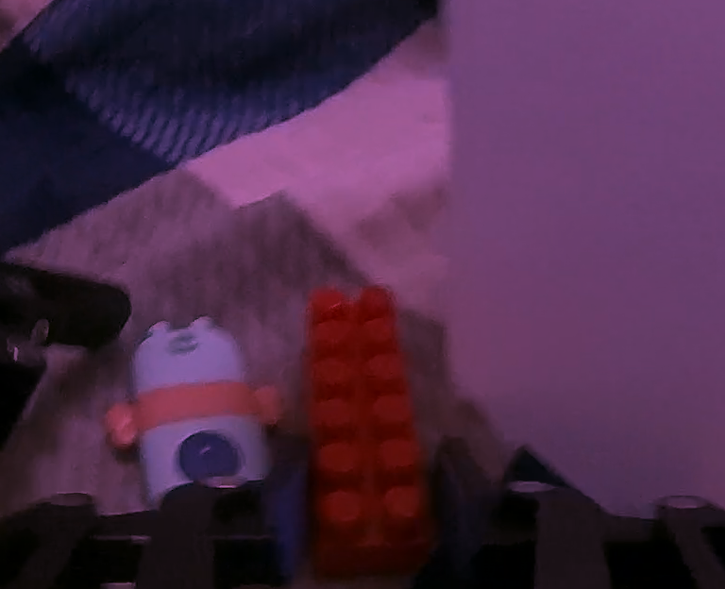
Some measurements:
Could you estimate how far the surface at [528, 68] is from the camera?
Around 0.103 m.
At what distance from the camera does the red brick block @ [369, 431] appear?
Around 0.140 m.
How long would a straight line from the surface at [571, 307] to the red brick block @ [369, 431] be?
Around 0.047 m.
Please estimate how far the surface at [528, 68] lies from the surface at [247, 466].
Around 0.099 m.
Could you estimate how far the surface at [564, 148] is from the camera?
Around 0.107 m.
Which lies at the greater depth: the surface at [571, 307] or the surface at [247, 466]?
The surface at [247, 466].
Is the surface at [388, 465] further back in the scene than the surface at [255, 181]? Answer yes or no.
No.
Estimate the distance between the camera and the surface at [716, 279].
Around 0.092 m.
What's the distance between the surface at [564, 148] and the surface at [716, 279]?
Around 0.032 m.
